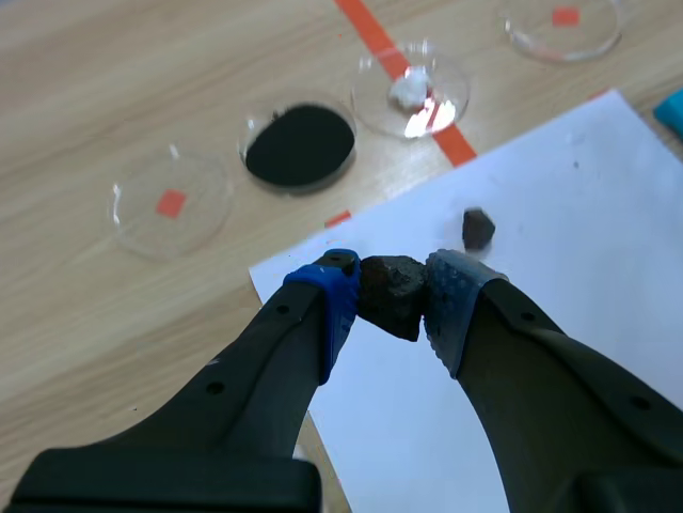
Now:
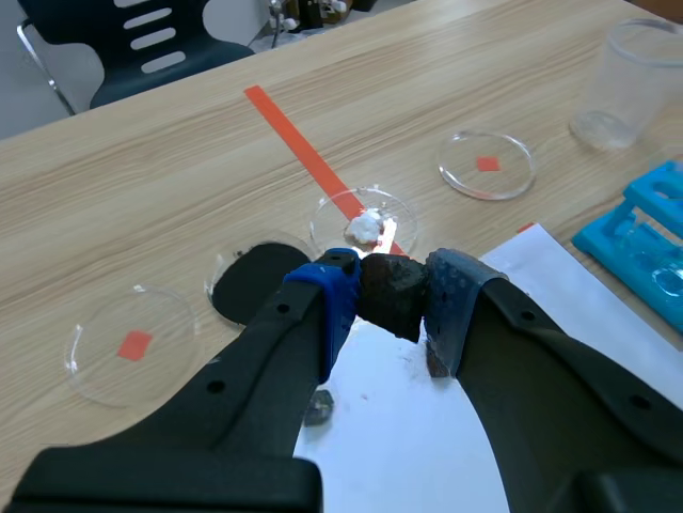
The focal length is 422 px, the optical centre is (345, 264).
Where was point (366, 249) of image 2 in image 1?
[409, 116]
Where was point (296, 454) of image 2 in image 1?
hidden
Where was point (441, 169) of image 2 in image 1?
[507, 25]
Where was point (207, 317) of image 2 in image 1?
[241, 179]
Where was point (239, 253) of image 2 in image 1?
[274, 115]
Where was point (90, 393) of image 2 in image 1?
[131, 246]
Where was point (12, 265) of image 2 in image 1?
[53, 122]
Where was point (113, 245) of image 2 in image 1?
[147, 104]
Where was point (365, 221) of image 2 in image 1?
[411, 82]
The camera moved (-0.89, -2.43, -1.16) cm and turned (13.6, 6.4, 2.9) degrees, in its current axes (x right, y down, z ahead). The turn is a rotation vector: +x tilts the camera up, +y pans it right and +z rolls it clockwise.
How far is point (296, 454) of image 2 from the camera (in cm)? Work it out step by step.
Match in image 1: hidden, so can't triangulate
Depth by eye ~ 25.8 cm
